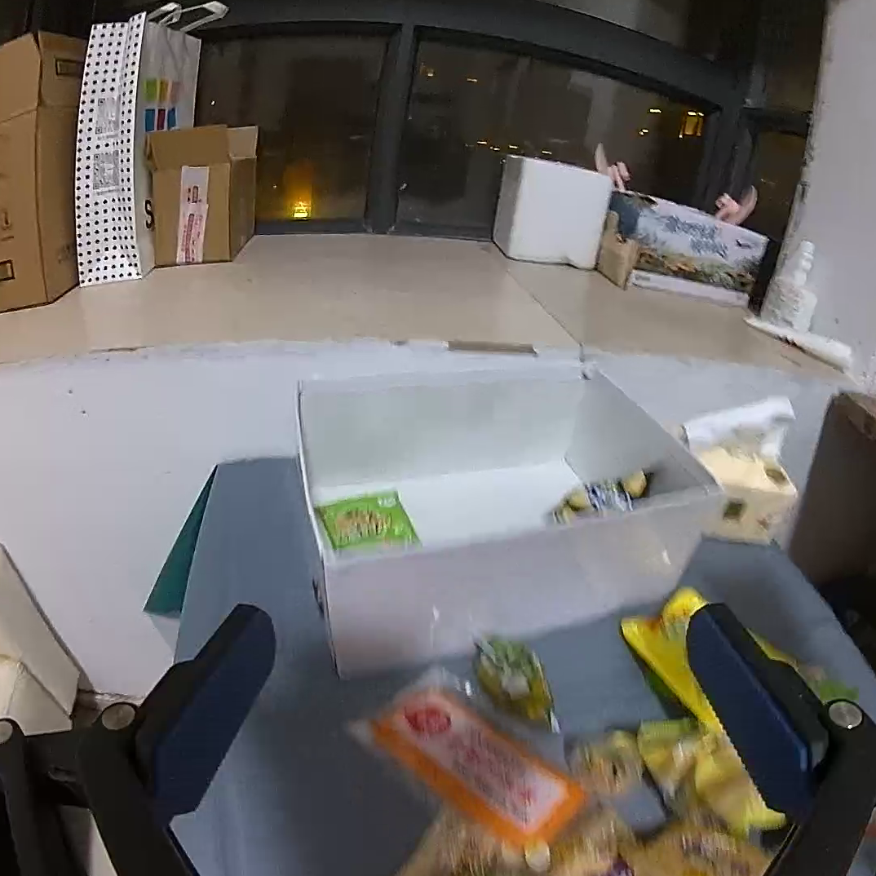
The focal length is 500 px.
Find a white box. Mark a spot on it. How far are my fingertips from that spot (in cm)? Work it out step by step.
Where the fingertips would meet: pixel (483, 592), depth ≈ 13.1 cm
White box: pixel (477, 454), depth ≈ 50.0 cm
Ahead = object depth − fingertip depth = 50.0 − 13.1 = 36.9 cm
Right of the fingertips ≈ -0.6 cm
Down from the fingertips ≈ -4.2 cm
Total distance = √(ahead² + right² + down²) = √(36.9² + (-0.6)² + (-4.2)²) = 37.1 cm
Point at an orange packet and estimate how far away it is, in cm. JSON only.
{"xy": [436, 738], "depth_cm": 26.7}
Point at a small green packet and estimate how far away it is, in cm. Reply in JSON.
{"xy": [373, 517], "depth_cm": 41.9}
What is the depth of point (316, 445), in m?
0.43
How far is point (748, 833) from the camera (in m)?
0.21
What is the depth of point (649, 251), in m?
0.77
